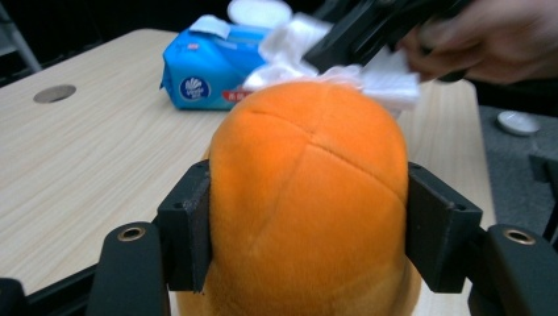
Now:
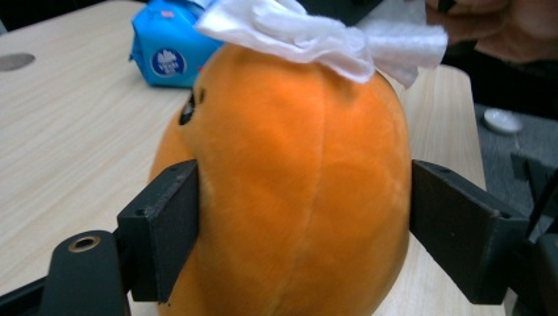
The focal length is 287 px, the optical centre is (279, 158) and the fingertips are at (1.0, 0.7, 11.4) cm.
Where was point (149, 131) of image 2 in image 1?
[180, 150]
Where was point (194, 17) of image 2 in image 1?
[217, 48]
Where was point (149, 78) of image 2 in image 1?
[177, 102]
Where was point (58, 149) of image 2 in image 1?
[105, 170]
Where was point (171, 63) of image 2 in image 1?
[197, 89]
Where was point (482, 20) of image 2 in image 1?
[466, 53]
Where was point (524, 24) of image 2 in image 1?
[500, 53]
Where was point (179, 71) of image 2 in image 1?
[204, 96]
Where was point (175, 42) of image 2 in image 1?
[201, 71]
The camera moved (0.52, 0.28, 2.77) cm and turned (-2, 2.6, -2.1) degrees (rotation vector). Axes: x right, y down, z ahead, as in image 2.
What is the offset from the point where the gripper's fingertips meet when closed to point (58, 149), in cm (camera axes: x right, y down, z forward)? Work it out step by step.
Same point in image 1: (105, 170)
Lens distortion: small
With the camera's turn undone = (105, 170) rotated by (2, -2.6, 2.1) degrees = (87, 153)
Disparity in x = 87 - 58 = 29 px
Pixels from centre = 87 - 279 = -192 px
Depth = (focal length * move right - pixels from centre * move ahead) / disparity = (287 * 0.52 - (-192) * 2.77) / 29 = (149.24 - (-531.84)) / 29 = 681.08 / 29 = 23.5 cm
Right of the camera: about -18.3 cm
Down from the camera: about -0.7 cm
Offset = (right, down, depth) - fingertips = (-18.3, -0.7, 23.5) - (1.0, 0.7, 11.4) = (-19.3, -1.4, 12.1) cm
Would the fingertips close on that exact spot? no
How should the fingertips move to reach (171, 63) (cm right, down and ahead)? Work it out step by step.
Same point in image 1: (197, 89)
Lens distortion: small
With the camera's turn undone = (197, 89) rotated by (2, -2.6, 2.1) degrees = (185, 74)
Disparity in x = 185 - 171 = 14 px
Pixels from centre = 185 - 279 = -94 px
Depth = (focal length * move right - pixels from centre * move ahead) / disparity = (287 * 0.52 - (-94) * 2.77) / 14 = (149.24 - (-260.38)) / 14 = 409.62 / 14 = 29.3 cm
Right of the camera = (x - centre x) * depth / focal length = (171 - 279) * 29.3 / 287 = -11.0 cm
Down from the camera = (y - centre y) * depth / focal length = (63 - 158) * 29.3 / 287 = -9.7 cm
Offset = (right, down, depth) - fingertips = (-11.0, -9.7, 29.3) - (1.0, 0.7, 11.4) = (-12.0, -10.4, 17.9) cm
Would the fingertips close on that exact spot? no
